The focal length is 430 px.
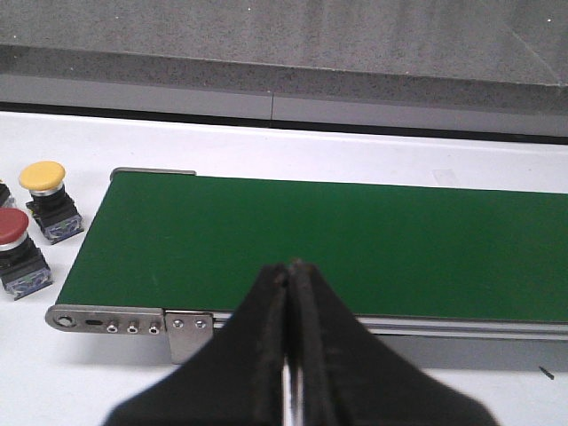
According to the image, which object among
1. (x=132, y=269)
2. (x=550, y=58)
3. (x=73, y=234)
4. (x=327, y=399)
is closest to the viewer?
(x=327, y=399)

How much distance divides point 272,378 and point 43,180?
15.18 inches

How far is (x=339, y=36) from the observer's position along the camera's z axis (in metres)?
0.632

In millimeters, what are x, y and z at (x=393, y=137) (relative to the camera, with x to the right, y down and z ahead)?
(155, -80, 620)

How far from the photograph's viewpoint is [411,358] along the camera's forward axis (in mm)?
369

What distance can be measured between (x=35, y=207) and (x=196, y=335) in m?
0.209

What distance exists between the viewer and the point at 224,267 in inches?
13.38

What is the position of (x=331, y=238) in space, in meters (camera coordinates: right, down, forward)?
(0.040, 0.038, 0.371)

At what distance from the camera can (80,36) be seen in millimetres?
564

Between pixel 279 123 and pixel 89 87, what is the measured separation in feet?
0.841

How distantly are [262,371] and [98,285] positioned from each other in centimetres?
28.5

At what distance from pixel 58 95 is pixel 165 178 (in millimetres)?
286

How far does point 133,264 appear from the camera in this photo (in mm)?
335

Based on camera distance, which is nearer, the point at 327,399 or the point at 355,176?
the point at 327,399

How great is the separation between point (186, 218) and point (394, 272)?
0.587 feet

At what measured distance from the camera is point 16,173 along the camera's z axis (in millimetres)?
502

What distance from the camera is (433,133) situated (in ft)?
2.063

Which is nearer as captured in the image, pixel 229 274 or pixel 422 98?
pixel 229 274

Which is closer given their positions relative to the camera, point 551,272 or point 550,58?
point 551,272

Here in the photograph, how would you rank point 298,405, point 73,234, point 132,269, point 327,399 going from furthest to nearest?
point 73,234
point 132,269
point 298,405
point 327,399

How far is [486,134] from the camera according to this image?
63.1 cm

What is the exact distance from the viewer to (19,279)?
0.369 m

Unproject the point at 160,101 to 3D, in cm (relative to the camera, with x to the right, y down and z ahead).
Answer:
(-16.9, -12.5, 59.4)
